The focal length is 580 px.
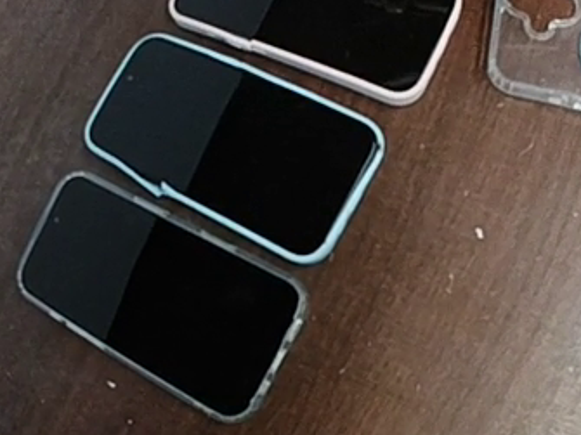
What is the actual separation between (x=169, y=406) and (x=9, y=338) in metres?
0.106

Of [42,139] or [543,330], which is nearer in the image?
[543,330]

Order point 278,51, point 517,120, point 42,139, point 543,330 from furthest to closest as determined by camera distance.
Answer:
point 42,139, point 278,51, point 517,120, point 543,330

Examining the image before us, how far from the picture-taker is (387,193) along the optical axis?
0.274 meters

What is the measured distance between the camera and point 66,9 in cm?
34.6

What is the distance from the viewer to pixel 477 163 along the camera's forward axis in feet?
0.879

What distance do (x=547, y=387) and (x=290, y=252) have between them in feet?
0.436

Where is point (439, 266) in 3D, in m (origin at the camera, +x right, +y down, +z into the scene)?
(0.068, 0.022, 0.260)

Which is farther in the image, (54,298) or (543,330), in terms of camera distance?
(54,298)

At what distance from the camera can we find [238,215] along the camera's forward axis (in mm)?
275

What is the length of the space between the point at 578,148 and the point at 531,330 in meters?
0.091

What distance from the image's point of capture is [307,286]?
0.888 ft

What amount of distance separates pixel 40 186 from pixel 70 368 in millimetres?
106

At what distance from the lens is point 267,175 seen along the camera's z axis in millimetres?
277

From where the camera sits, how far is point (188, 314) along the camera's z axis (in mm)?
270

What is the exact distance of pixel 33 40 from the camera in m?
0.346

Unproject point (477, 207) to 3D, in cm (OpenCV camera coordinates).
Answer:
(8.7, -0.5, 26.3)

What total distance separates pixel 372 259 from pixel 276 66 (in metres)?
0.113

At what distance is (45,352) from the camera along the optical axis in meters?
0.292

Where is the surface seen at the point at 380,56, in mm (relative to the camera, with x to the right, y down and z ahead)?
(45, -80, 280)

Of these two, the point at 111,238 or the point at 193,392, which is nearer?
the point at 193,392

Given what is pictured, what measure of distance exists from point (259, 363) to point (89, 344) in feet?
0.314

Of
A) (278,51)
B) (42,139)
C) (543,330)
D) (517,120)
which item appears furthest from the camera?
(42,139)
